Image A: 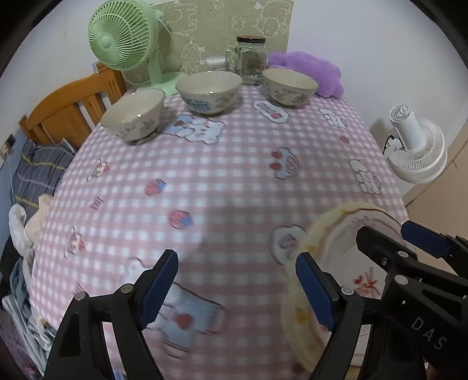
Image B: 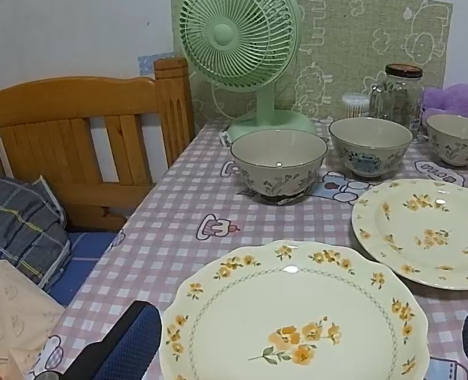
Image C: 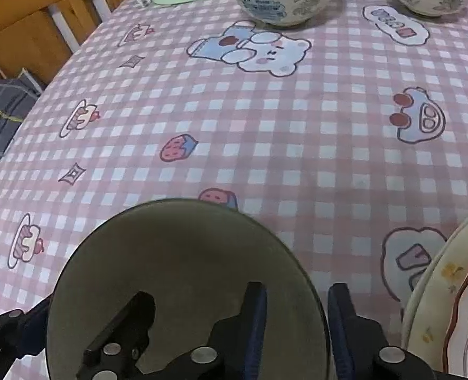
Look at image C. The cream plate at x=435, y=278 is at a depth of 126 mm.
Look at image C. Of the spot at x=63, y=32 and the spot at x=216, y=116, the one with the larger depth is the spot at x=63, y=32.
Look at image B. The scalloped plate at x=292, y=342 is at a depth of 280 mm.
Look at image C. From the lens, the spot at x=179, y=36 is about 364 mm away.
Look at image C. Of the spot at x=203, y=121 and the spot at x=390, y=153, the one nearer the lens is the spot at x=390, y=153.
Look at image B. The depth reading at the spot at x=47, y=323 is 570 mm.
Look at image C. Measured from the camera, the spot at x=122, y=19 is 445 mm away.
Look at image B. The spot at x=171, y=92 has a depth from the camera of 770 mm.
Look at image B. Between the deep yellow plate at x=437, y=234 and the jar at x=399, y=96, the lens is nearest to the deep yellow plate.
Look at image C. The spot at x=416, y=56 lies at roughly 266 mm from the camera.
